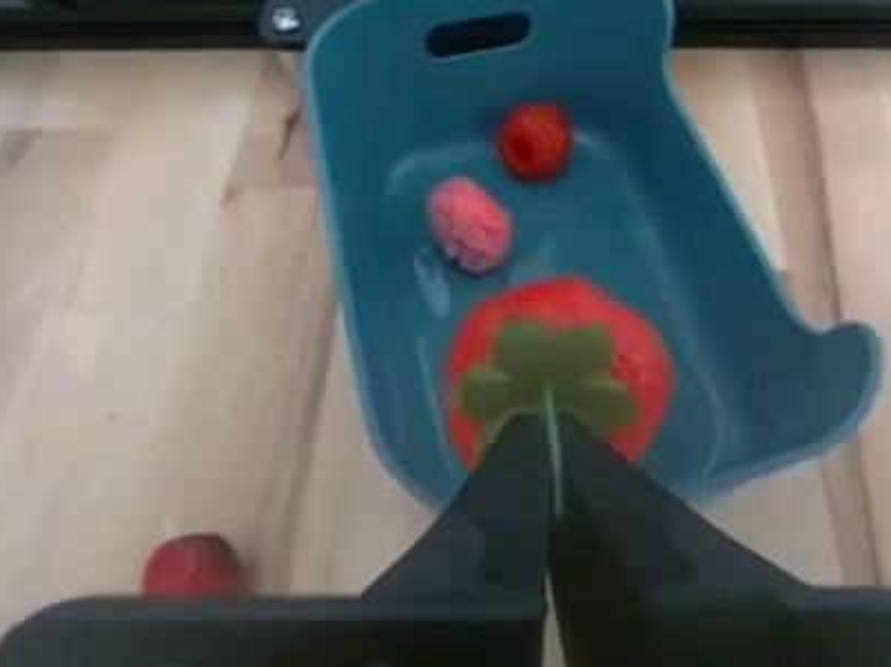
Prompt: I'd like the distance from the camera to the teal tupperware.
Response: approx. 8.9 inches

Prompt: Find the true width of the red strawberry near (537, 134).
Response: approx. 0.9 inches

Prompt: Tell me the distance between the camera and the red strawberry near (537, 134).
Response: approx. 9.0 inches

